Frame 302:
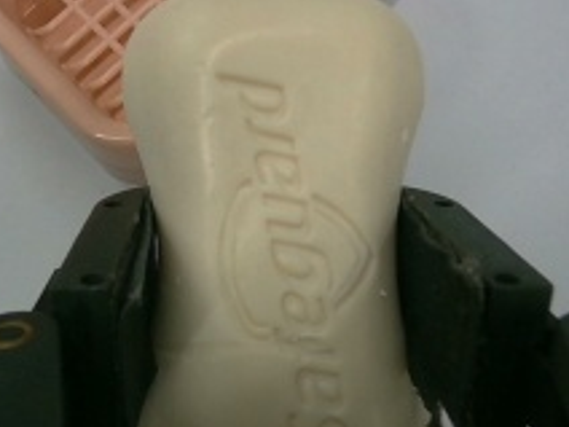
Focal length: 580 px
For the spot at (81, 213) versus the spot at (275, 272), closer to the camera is the spot at (275, 272).
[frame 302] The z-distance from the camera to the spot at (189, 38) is 85 millimetres.
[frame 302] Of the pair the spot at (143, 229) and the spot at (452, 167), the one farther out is the spot at (452, 167).
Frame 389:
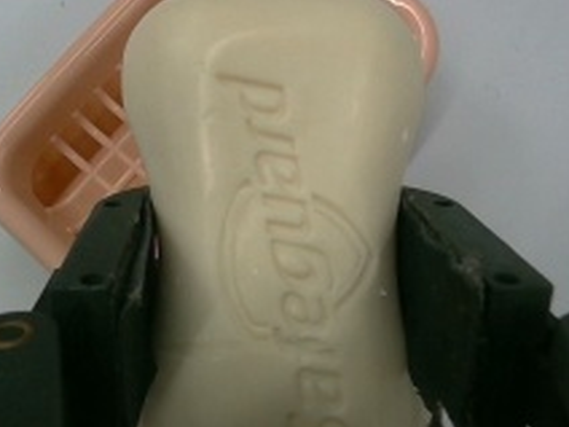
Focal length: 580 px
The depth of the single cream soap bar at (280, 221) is 85 millimetres.
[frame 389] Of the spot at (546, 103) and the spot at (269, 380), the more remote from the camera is the spot at (546, 103).
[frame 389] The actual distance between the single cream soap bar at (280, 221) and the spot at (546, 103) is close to 138 millimetres.
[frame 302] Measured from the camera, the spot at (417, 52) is 96 millimetres away.
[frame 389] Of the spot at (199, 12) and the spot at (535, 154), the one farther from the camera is the spot at (535, 154).
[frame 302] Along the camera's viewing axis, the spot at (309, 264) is 85 millimetres out.
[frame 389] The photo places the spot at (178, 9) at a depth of 87 millimetres.
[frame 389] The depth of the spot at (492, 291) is 72 millimetres.
